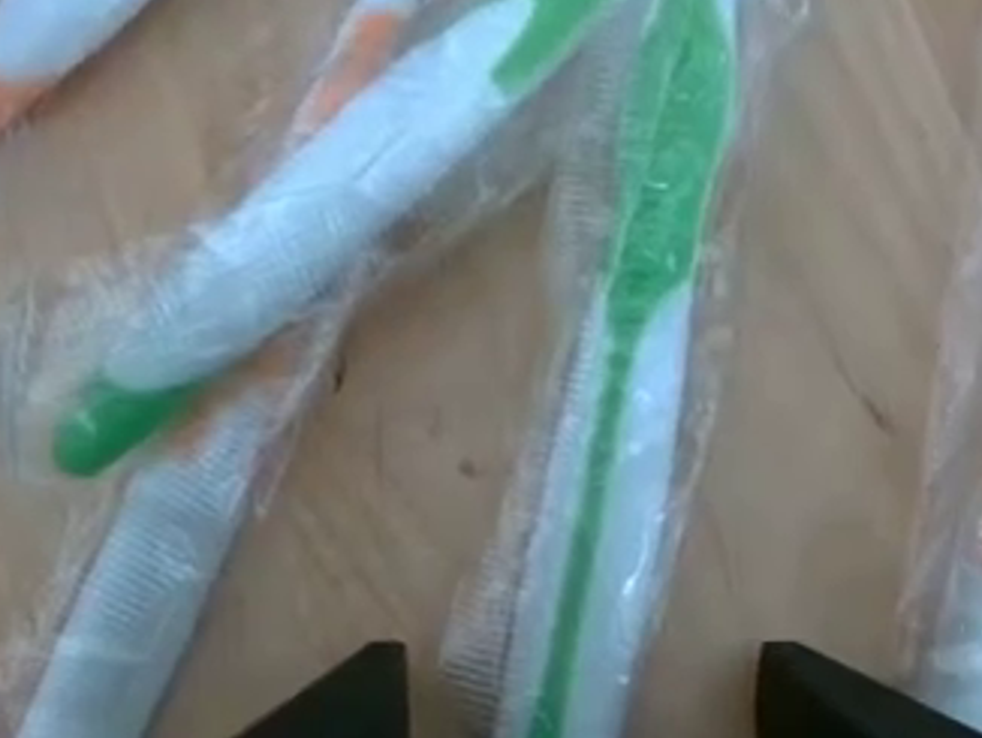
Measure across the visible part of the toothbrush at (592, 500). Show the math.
Actual size ≈ 1.3 cm
Edge pixels: (543, 490), (670, 517)
Apparent size = √((670 - 543)² + (517 - 490)²) = 130 px
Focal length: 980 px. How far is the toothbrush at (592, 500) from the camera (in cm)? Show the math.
Distance from the camera = focal length × actual size / apparent size = 980 × 1.3 / 130 = 9.8 cm
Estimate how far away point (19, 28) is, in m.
0.096
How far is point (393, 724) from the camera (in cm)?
9.2
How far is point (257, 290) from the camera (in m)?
0.095
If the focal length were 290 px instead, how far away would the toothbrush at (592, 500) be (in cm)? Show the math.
Distance from the camera = focal length × actual size / apparent size = 290 × 1.3 / 130 = 2.9 cm
